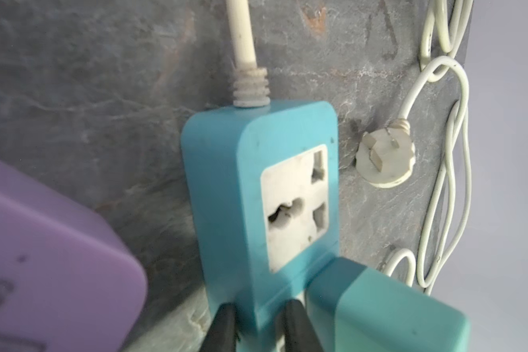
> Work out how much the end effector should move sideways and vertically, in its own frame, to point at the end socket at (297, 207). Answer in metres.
right by 0.016 m / up by 0.034 m
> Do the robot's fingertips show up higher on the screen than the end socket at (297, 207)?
no
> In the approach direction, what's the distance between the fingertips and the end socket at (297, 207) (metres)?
0.015 m
